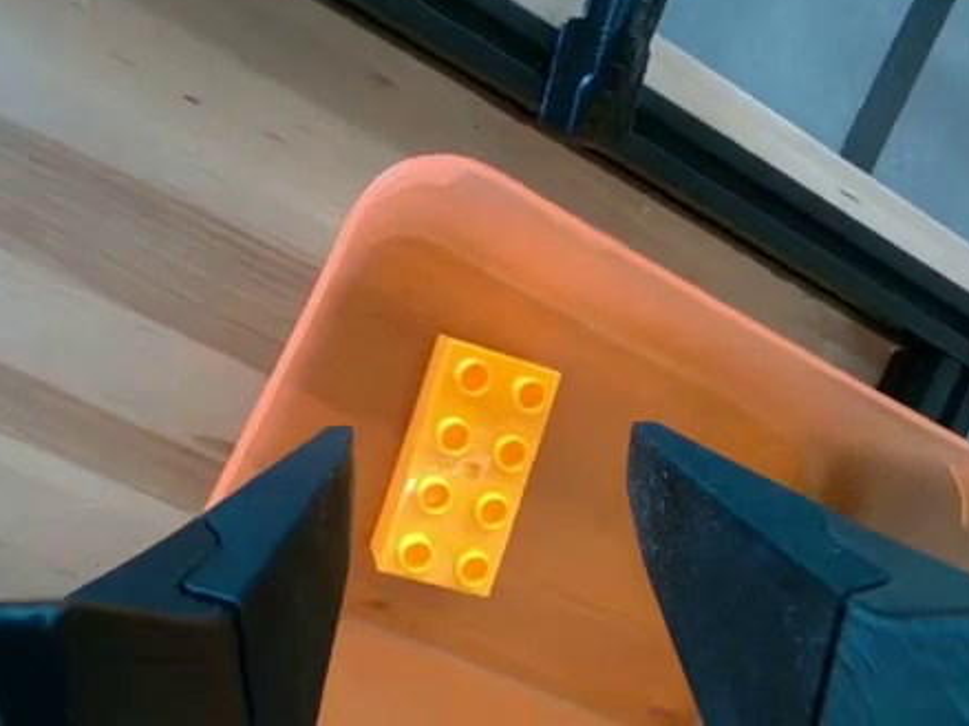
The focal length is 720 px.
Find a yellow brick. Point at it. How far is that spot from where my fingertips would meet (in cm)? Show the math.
Where the fingertips would meet: at (500, 451), depth ≈ 10.9 cm
Yellow brick: at (488, 393), depth ≈ 18.7 cm
Ahead = object depth − fingertip depth = 18.7 − 10.9 = 7.8 cm
Right of the fingertips ≈ 0.5 cm
Down from the fingertips ≈ -0.2 cm
Straight-line distance = √(ahead² + right² + down²) = √(7.8² + 0.5² + (-0.2)²) = 7.8 cm
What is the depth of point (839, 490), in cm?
22.9
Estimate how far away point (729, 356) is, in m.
0.190
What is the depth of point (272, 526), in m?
0.072
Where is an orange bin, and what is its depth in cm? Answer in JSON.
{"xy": [464, 261], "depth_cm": 20.5}
